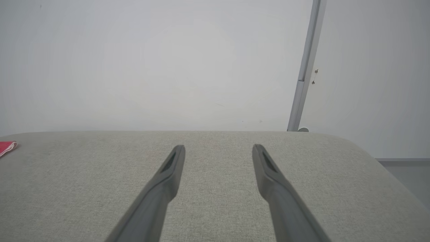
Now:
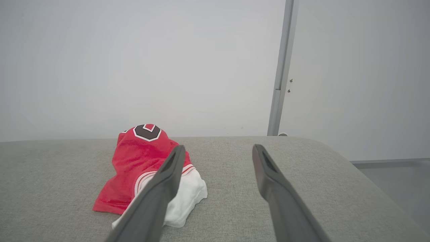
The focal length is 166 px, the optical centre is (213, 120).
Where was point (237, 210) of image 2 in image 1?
[261, 213]
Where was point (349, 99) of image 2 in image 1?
[379, 91]
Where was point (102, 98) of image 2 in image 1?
[120, 90]
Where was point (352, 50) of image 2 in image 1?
[387, 37]
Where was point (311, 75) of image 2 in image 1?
[339, 64]
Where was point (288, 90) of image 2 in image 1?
[312, 82]
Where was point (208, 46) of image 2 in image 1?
[227, 35]
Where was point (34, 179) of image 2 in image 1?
[59, 172]
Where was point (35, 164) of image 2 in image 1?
[60, 157]
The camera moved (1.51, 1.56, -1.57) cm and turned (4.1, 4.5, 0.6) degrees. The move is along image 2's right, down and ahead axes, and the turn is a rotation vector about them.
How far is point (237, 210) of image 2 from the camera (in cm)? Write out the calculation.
Match in image 1: (261, 213)
Lens distortion: small
Corrected for the turn = (261, 213) rotated by (-4.1, -4.5, -0.6) degrees = (250, 227)
Disparity in y = 227 - 210 = 17 px
Pixels from centre = 227 - 120 = 107 px
Depth = (focal length * move down - pixels from centre * move ahead) / disparity = (166 * 1.56 - 107 * (-1.57)) / 17 = (258.96 - (-167.99)) / 17 = 426.95 / 17 = 25.1 cm
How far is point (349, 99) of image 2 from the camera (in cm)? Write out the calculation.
Match in image 1: (379, 91)
Lens distortion: too large to triangulate
Estimated depth ≈ 61.9 cm
